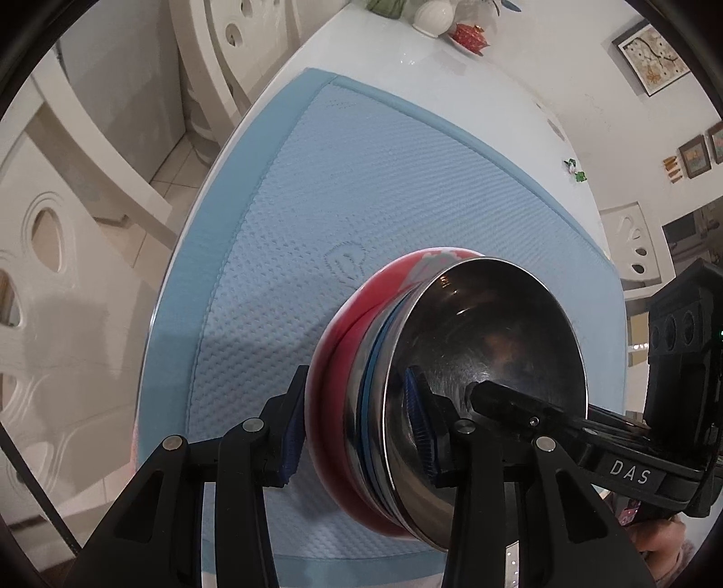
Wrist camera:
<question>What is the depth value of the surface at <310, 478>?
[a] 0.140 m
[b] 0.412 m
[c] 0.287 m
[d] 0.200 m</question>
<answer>a</answer>
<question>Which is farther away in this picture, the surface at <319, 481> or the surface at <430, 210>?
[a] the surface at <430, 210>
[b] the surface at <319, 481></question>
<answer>a</answer>
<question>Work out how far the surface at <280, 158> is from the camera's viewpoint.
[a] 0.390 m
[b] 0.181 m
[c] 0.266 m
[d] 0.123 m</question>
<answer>b</answer>
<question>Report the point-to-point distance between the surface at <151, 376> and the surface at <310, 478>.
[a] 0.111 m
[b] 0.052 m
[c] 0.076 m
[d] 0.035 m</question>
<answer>a</answer>
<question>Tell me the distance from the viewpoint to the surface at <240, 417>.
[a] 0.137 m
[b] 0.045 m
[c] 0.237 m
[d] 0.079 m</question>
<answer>a</answer>
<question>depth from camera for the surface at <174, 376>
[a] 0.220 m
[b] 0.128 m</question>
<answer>b</answer>
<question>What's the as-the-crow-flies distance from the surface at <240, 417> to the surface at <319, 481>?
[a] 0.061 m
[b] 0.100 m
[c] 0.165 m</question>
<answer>a</answer>
